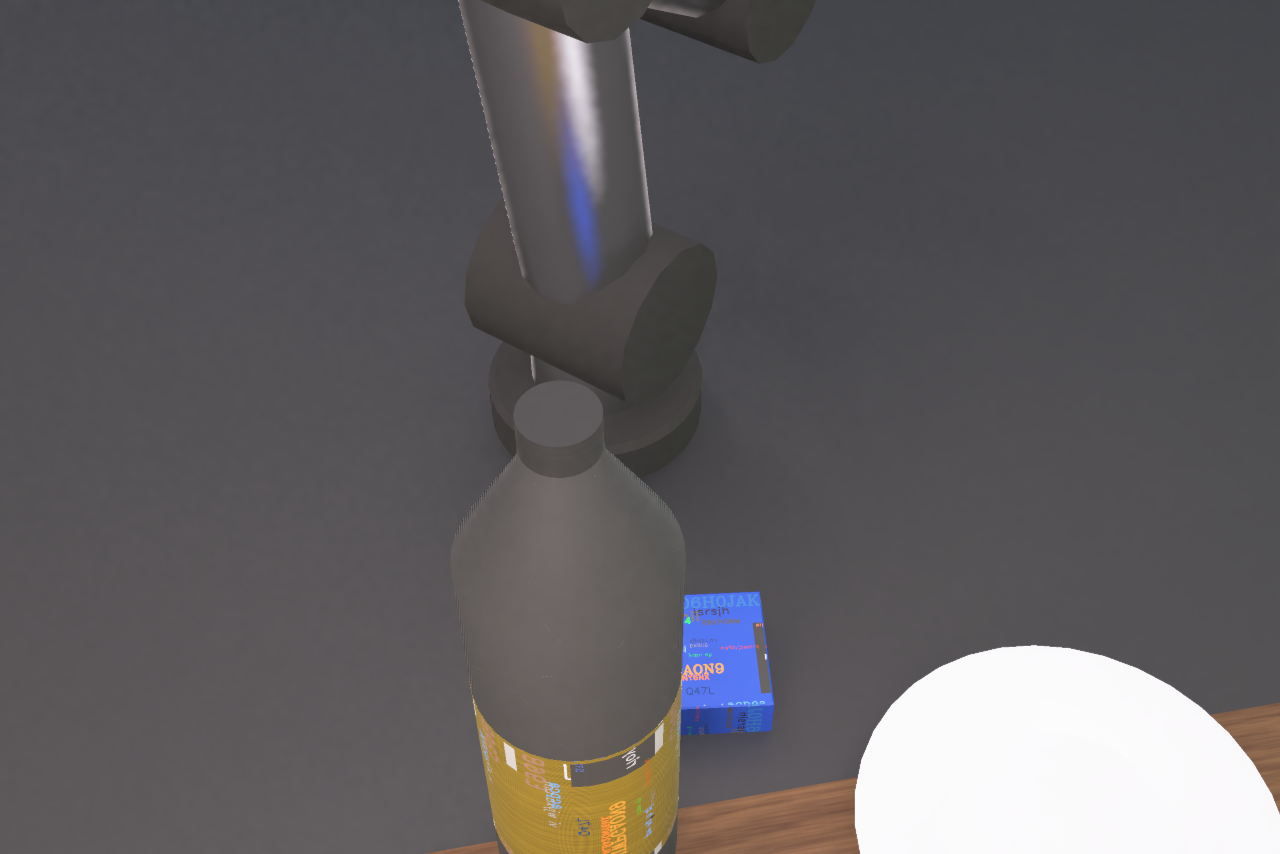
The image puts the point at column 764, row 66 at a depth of 1154 mm.
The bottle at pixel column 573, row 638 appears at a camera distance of 520 mm.
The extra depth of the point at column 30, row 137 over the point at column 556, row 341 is 294 mm.
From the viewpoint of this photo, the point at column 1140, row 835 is 720 mm away.
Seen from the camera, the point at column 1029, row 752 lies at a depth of 750 mm.
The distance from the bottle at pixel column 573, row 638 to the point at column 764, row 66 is 738 mm.
